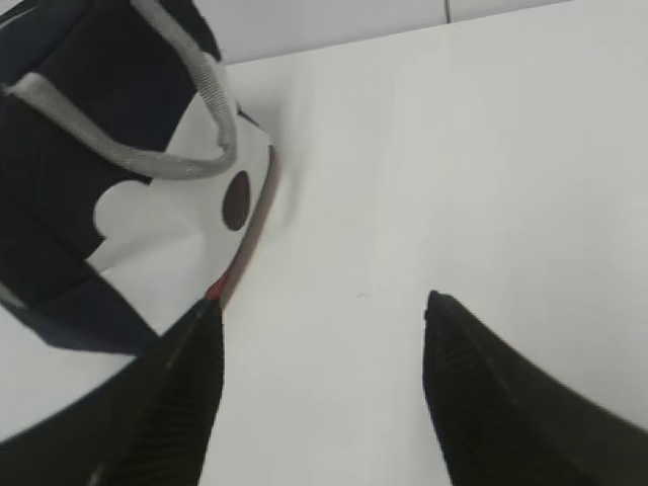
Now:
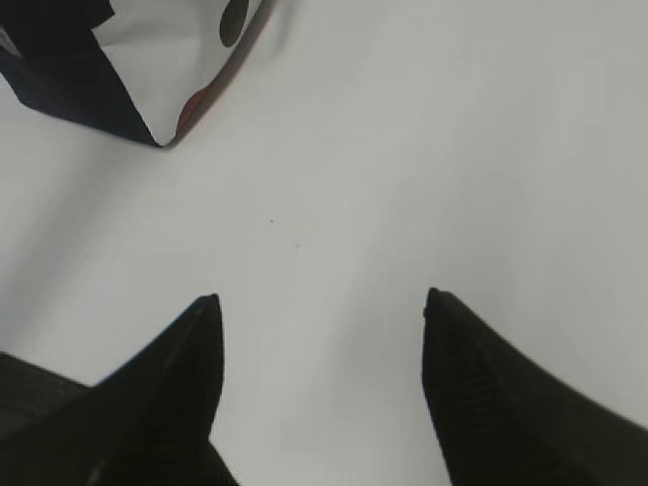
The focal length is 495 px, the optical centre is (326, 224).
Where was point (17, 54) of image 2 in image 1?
[23, 305]
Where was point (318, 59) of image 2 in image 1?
[330, 214]
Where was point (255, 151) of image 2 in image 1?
[283, 329]
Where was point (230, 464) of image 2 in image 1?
out of view
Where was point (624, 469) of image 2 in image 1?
on the gripper
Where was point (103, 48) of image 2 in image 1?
[101, 273]
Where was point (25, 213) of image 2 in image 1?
hidden
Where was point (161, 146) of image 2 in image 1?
hidden
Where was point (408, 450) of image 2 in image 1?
out of view
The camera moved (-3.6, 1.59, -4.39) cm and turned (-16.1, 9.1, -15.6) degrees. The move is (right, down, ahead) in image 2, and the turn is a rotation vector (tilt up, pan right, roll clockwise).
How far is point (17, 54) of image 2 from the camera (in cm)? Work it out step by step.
Match in image 1: (23, 305)
Lens distortion: small
Without the rotation = (23, 305) rotated by (16.1, -9.1, 15.6) degrees = (-97, 59)
Shift in x = -97 - 17 = -114 px
Pixels from centre = -97 - 326 = -423 px
Depth = (focal length × move right - pixels from centre × move ahead) / shift = (495 × (-3.6) - (-423) × (-4.39)) / (-114) = (-1782 - 1856.97) / (-114) = -3638.97 / (-114) = 31.9 cm
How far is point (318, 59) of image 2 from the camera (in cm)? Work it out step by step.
Match in image 1: (330, 214)
Lens distortion: small
Without the rotation = (330, 214) rotated by (16.1, -9.1, 15.6) degrees = (272, 61)
Shift in x = 272 - 318 = -46 px
Pixels from centre = 272 - 326 = -54 px
Depth = (focal length × move right - pixels from centre × move ahead) / shift = (495 × (-3.6) - (-54) × (-4.39)) / (-46) = (-1782 - 237.06) / (-46) = -2019.06 / (-46) = 43.9 cm
